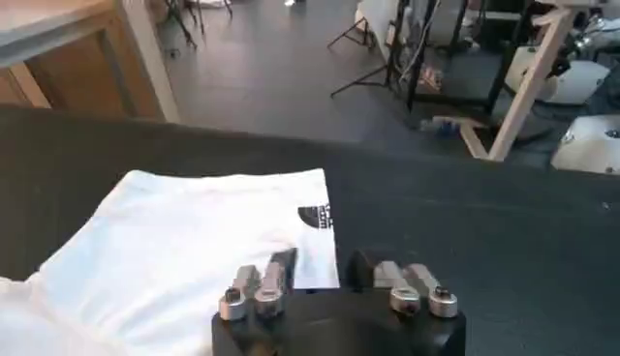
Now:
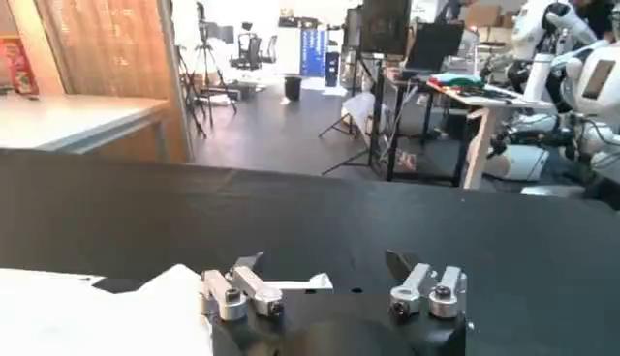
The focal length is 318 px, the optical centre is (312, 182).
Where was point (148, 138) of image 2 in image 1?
[97, 52]
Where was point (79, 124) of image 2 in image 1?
out of view
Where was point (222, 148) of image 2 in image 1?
[215, 63]
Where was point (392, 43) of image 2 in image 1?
out of view
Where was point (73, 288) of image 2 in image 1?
out of view
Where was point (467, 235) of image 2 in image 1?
out of view
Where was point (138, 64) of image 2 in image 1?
out of view
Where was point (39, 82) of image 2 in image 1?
out of view
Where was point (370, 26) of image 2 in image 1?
out of view
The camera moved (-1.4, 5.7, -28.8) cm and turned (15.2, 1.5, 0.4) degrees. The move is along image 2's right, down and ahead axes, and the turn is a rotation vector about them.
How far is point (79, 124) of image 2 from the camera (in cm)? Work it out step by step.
Match in image 1: out of view, so can't triangulate
Depth by eye: about 90.9 cm
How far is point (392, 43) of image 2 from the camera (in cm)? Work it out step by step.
Match in image 1: out of view, so can't triangulate
Depth by eye: about 212.0 cm
